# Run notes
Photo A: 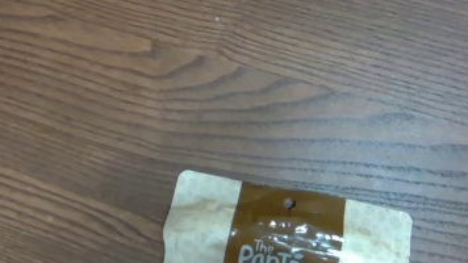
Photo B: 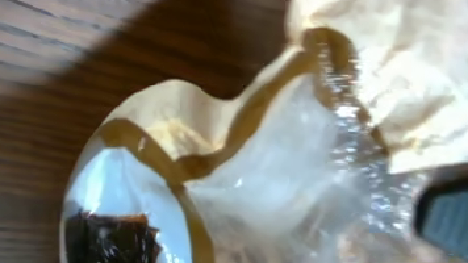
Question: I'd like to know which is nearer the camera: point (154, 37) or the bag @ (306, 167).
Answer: the bag @ (306, 167)

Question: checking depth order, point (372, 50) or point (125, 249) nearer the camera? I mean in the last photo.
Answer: point (125, 249)

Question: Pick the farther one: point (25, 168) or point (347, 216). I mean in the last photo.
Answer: point (25, 168)

